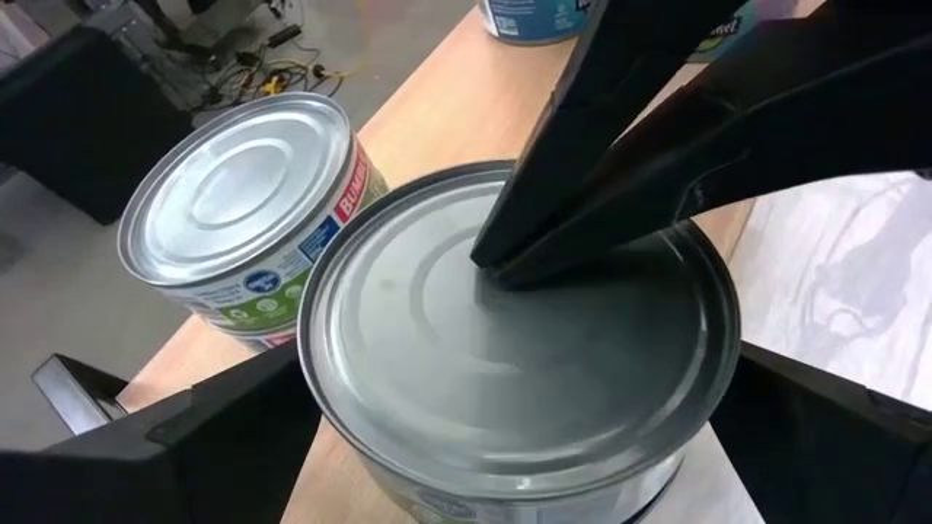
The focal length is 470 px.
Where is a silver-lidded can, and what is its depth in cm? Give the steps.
Pixel: (510, 351)
Edges: (308, 284), (701, 427)
Size in the image = √((701 − 308)² + (427 − 284)²) = 418 px
Actual size ≈ 8.2 cm
Depth = focal length × actual size ÷ size in the image = 470 × 8.2 ÷ 418 = 9.2 cm
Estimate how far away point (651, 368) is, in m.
0.085
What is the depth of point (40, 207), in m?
2.393
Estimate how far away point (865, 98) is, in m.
0.059
